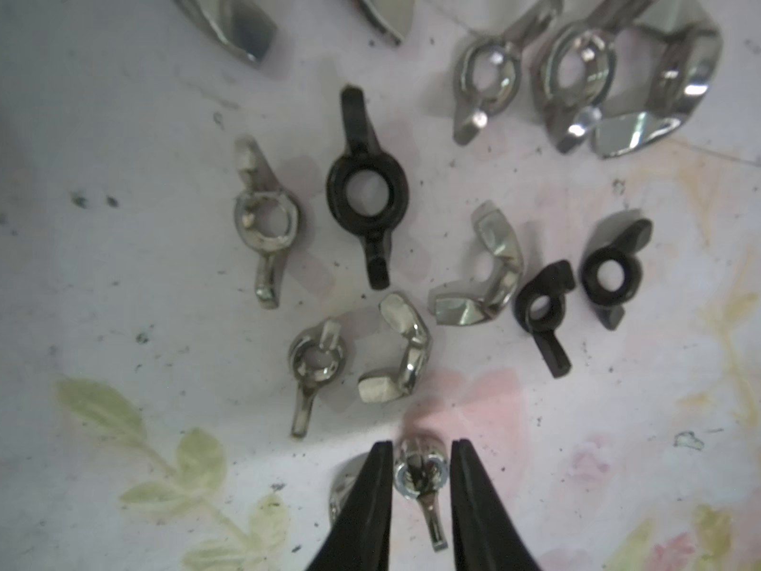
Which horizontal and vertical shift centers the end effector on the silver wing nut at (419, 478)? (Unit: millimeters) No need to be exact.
left 1, down 18
